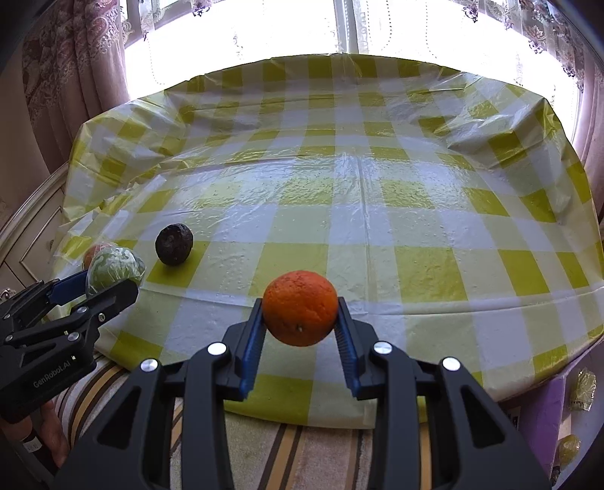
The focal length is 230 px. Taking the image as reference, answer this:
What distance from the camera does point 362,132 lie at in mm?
383

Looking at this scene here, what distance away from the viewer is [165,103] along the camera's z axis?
0.46 m

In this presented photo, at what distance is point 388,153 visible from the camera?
31.5 cm

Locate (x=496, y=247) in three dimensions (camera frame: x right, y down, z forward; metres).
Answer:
(0.193, -0.001, 0.170)

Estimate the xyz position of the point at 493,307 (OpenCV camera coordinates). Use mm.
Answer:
(150, 46, 131)

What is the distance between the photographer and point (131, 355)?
13.7cm

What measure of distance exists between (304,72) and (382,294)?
551 millimetres

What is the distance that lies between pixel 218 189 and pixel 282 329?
24.3 centimetres

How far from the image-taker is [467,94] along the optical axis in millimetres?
315

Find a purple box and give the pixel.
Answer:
[547, 411]

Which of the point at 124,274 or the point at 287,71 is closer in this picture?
the point at 124,274

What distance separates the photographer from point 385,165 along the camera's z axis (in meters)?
0.29

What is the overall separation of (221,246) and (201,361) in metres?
0.15

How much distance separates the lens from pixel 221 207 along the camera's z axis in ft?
0.85

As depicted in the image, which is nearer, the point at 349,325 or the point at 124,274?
the point at 349,325

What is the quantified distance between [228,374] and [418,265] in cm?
15.9

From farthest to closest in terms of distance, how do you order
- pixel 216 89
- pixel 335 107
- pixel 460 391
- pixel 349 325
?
pixel 216 89 → pixel 335 107 → pixel 349 325 → pixel 460 391

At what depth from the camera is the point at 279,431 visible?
103 mm

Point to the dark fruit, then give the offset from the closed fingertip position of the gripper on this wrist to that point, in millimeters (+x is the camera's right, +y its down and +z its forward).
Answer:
[174, 244], offset (-116, -40, 59)
